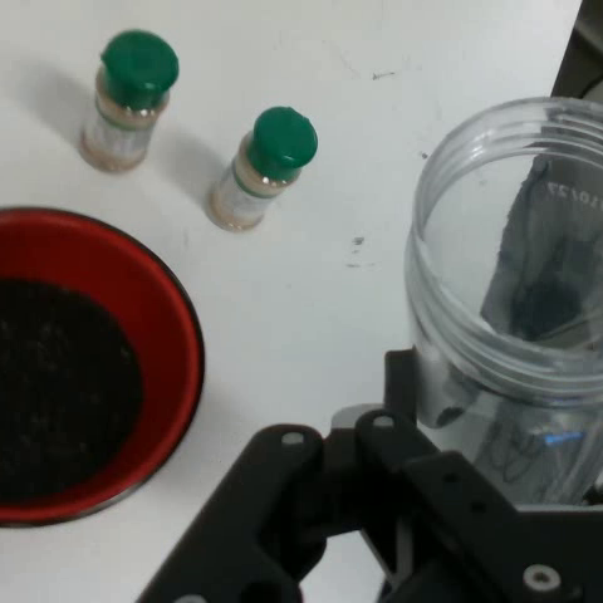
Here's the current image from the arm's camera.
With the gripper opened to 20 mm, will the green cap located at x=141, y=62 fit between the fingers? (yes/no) No.
